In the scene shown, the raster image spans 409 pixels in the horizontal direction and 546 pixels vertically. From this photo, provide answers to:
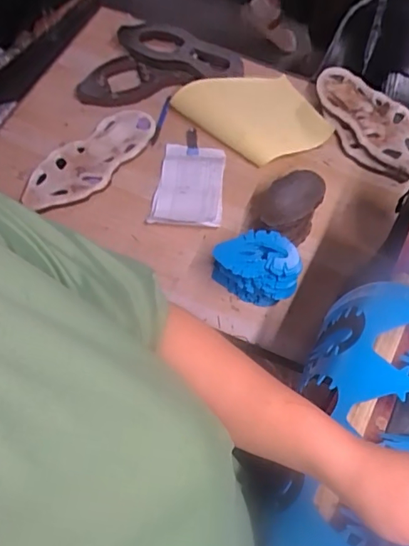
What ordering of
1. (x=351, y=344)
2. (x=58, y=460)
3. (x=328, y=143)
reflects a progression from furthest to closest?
(x=328, y=143)
(x=351, y=344)
(x=58, y=460)

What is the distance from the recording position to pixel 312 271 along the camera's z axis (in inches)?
34.09

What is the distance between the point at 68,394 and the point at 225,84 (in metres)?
0.926

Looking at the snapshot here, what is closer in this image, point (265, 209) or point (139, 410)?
point (139, 410)

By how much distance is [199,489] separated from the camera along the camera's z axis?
252 millimetres

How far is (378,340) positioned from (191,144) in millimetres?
654

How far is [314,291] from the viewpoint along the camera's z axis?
0.830m

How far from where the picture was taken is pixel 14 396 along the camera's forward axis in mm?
209

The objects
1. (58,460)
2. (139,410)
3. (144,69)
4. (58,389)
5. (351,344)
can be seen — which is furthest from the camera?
(144,69)

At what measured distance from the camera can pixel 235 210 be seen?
94.5 cm

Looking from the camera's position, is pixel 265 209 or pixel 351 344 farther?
pixel 265 209

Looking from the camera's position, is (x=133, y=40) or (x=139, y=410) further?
(x=133, y=40)

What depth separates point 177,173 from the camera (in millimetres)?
982

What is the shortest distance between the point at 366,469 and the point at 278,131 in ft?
2.671

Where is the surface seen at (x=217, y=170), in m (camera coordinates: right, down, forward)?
(0.030, -0.184, 0.979)

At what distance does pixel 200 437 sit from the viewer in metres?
0.273

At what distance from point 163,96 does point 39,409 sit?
972 millimetres

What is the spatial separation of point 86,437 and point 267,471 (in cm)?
29.1

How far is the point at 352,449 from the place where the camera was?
28.7cm

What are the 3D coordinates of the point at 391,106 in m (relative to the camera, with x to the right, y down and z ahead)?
(0.375, -0.315, 0.993)

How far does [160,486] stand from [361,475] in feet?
0.435

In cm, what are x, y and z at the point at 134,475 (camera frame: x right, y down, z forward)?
(-3.5, 10.3, 22.8)

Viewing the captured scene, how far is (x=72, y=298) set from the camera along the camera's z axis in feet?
0.904
